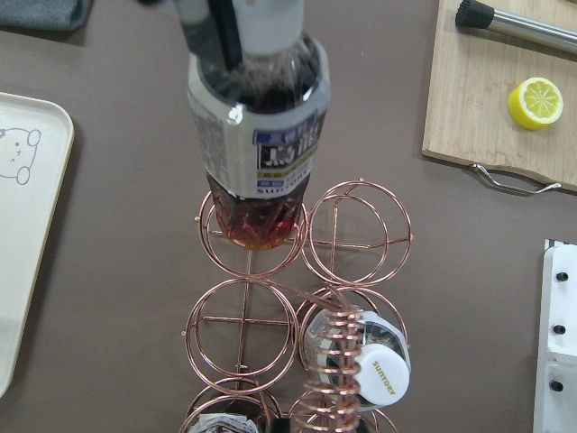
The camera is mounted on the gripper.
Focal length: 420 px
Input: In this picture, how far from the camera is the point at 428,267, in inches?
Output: Its depth is about 18.5 inches.
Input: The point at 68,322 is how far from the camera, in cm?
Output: It's about 40.6 centimeters away.
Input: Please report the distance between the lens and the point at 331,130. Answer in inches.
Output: About 19.0 inches from the camera.
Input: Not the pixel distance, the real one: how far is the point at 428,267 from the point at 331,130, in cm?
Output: Roughly 19.0 centimeters in a straight line.
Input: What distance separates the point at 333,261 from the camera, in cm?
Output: The depth is 45.3 centimeters.
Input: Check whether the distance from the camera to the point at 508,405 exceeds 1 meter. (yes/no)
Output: No.
